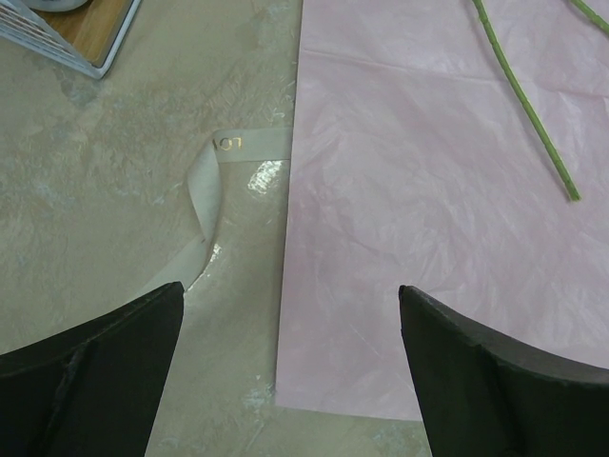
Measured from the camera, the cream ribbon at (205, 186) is 26.3 centimetres away.
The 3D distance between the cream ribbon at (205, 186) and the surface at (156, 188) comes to 4.4 centimetres.
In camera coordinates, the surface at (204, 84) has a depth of 28.1 centimetres.
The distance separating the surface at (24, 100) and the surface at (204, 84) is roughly 13.1 centimetres.
